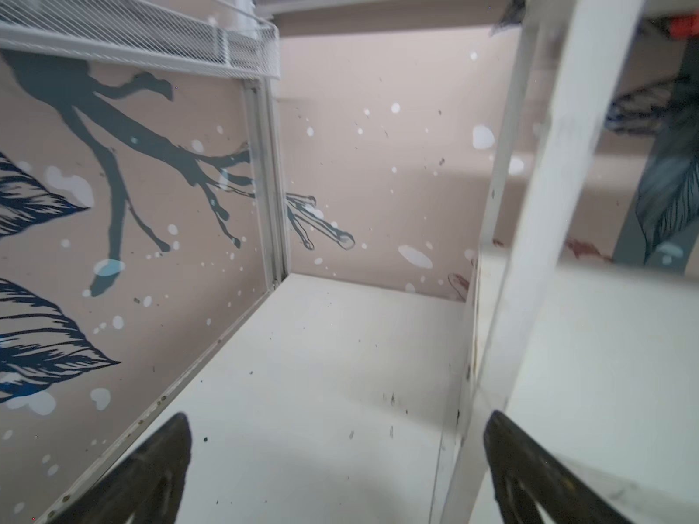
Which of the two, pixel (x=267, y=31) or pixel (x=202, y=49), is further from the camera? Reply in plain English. Comparing pixel (x=202, y=49) and pixel (x=267, y=31), the more distant object is pixel (x=267, y=31).
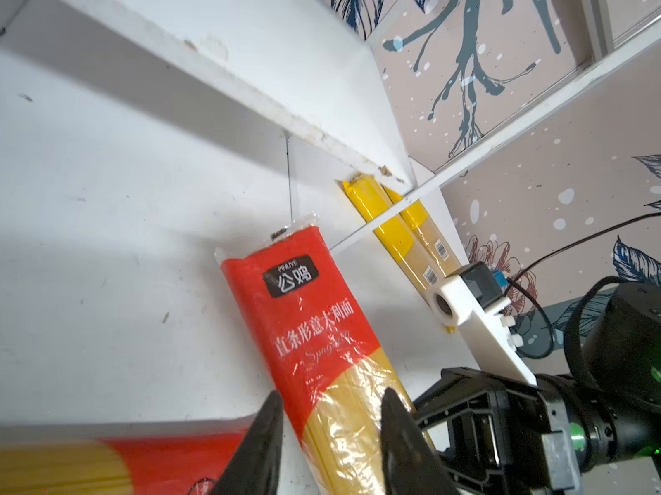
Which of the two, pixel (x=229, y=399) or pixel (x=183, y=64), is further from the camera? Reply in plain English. Comparing pixel (x=183, y=64) and pixel (x=229, y=399), the more distant object is pixel (x=229, y=399).
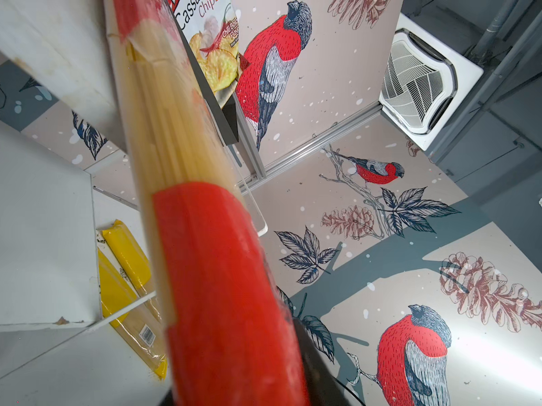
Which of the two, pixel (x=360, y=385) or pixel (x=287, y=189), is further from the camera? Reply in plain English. Comparing pixel (x=287, y=189) and pixel (x=360, y=385), the more distant object is pixel (x=287, y=189).
